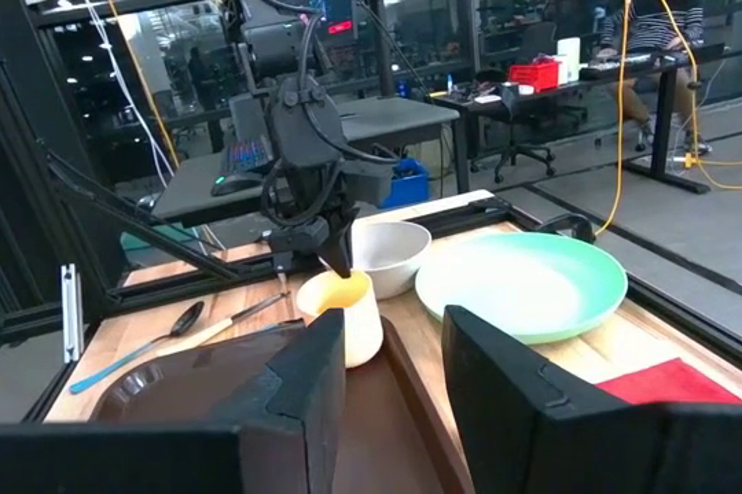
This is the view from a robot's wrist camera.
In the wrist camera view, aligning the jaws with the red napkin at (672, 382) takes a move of 0.285 meters to the right and 0.202 meters down.
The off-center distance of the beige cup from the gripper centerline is 0.034 meters to the left.
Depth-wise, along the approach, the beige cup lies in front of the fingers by 0.377 meters.
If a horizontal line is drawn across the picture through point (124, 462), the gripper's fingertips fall above it.
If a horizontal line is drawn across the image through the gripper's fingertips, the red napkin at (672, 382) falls below it.
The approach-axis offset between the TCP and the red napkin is 0.241 meters.
